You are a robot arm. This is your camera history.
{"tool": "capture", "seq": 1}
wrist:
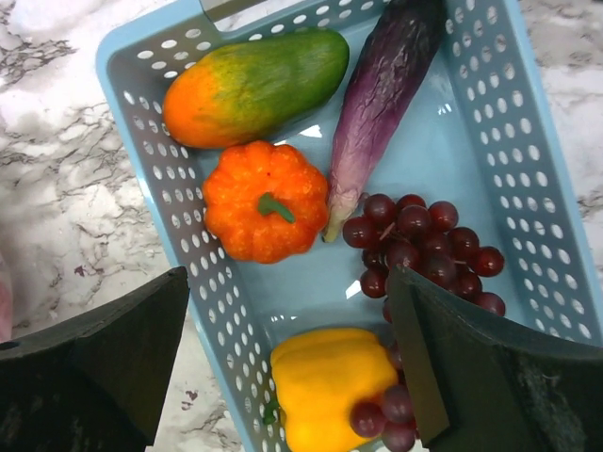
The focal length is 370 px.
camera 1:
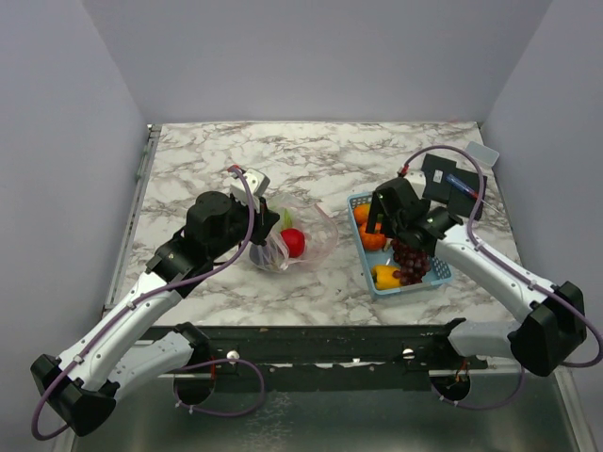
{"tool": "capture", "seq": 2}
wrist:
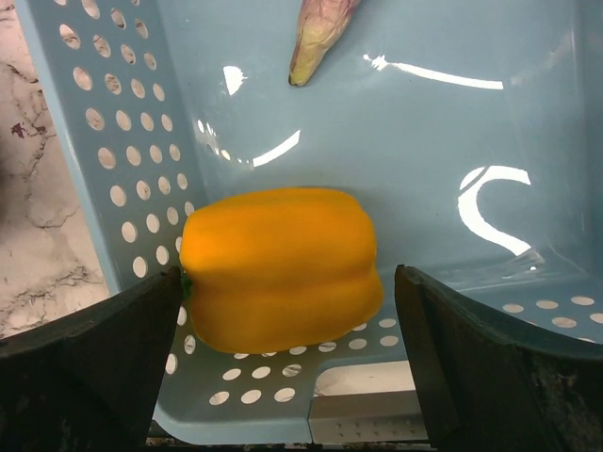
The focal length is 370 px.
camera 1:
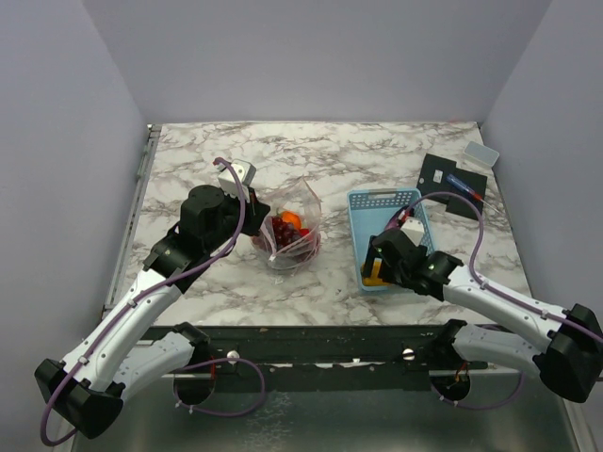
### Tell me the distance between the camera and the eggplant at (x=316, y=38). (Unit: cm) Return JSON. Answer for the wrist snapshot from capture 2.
{"answer_cm": 16.1}

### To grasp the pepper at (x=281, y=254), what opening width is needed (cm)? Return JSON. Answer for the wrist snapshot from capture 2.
{"answer_cm": 7.3}

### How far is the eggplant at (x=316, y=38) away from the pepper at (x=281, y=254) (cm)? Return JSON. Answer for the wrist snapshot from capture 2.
{"answer_cm": 9.7}

